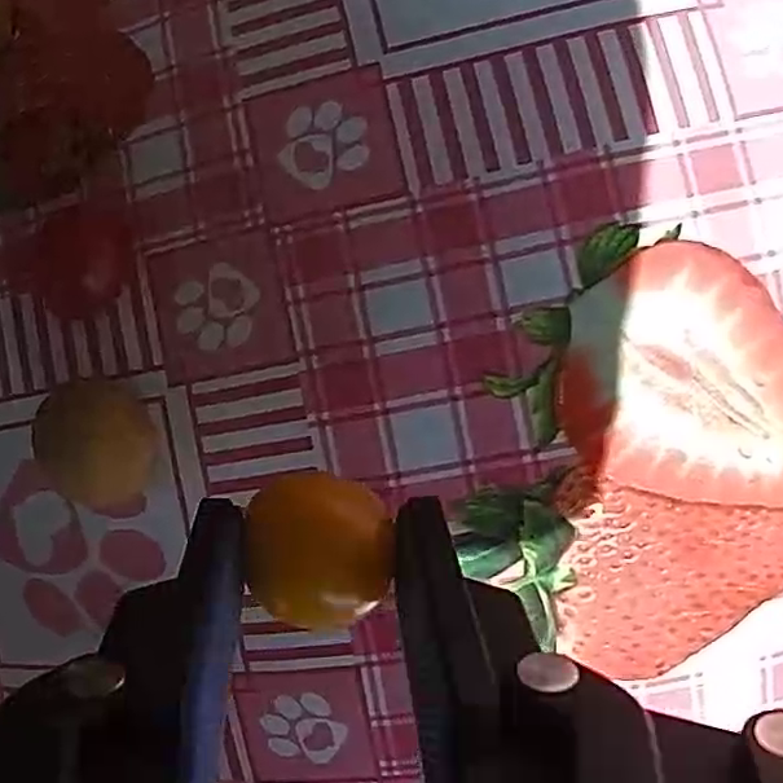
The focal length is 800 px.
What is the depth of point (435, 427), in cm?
15.2
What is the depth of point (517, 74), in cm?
14.9
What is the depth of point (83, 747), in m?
0.063
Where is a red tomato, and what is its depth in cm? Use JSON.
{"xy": [78, 267], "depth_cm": 15.9}
